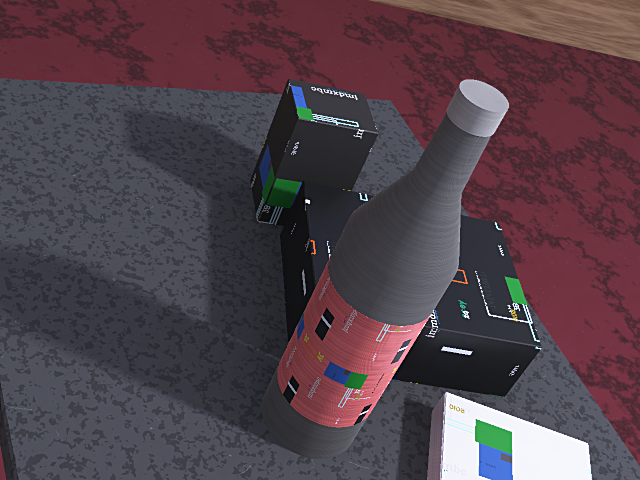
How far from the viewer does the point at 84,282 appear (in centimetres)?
70.4

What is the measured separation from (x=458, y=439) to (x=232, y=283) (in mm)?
227

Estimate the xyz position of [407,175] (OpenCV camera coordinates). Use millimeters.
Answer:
(52, -39, 537)

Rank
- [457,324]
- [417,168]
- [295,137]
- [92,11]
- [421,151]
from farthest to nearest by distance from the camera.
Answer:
1. [92,11]
2. [421,151]
3. [295,137]
4. [457,324]
5. [417,168]

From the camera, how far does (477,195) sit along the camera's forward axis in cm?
277.0

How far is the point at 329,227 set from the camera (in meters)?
0.746

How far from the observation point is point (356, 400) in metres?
0.613

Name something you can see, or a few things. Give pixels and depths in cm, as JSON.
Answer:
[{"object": "box", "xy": [311, 146], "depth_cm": 77.5}]

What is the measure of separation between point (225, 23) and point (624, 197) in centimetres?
148.2

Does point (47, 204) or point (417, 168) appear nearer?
point (417, 168)

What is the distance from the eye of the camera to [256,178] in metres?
0.848

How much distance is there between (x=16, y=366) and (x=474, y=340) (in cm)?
34.6

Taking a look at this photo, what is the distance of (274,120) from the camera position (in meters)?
0.817

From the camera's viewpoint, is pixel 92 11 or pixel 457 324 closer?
pixel 457 324

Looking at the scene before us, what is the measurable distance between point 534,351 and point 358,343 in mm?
217

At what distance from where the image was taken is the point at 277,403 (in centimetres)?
64.5

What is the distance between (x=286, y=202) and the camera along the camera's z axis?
0.816 m

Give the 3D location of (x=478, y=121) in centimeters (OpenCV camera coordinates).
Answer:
(8.6, -6.5, 48.9)
